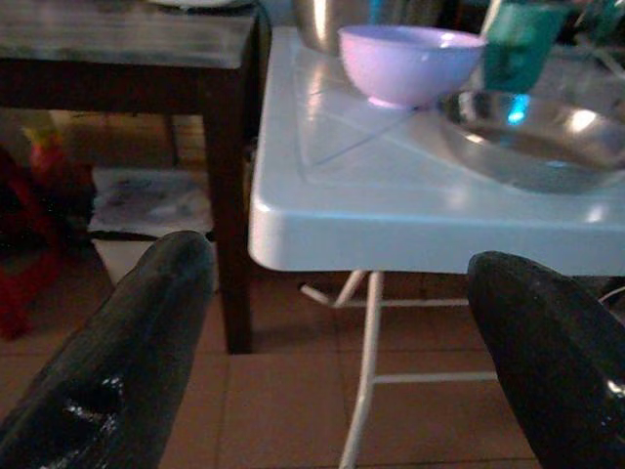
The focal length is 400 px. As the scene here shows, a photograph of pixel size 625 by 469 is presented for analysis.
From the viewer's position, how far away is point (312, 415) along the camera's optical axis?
0.860 meters

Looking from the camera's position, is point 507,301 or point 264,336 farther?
point 264,336

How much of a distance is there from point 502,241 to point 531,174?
0.049 m

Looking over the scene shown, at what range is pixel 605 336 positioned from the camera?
63mm

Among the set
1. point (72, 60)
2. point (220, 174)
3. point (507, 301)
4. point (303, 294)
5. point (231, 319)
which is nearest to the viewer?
point (507, 301)

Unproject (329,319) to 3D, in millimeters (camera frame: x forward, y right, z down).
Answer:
(1067, 40, 225)

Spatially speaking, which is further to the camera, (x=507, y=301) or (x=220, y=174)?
(x=220, y=174)

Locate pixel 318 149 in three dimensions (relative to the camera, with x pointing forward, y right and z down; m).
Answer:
(0.305, 0.003, -0.065)

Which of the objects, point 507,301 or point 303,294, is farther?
point 303,294

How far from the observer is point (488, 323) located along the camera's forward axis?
90mm

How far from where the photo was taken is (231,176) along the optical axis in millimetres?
672

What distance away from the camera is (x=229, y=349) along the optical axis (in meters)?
0.955

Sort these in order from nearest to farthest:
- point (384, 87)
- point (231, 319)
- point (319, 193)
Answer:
point (319, 193), point (384, 87), point (231, 319)

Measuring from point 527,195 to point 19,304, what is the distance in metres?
1.101

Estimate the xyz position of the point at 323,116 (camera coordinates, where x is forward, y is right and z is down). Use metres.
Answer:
(0.366, 0.008, -0.109)

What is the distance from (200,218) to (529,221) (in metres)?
0.842

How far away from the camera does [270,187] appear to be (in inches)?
9.98

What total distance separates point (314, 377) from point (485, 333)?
0.892 m

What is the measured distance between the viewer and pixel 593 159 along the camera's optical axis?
0.312 m

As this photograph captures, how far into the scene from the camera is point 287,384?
0.911 metres

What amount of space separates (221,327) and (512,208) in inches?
34.93

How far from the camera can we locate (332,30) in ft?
1.853

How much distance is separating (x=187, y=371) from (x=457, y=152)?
0.833 feet
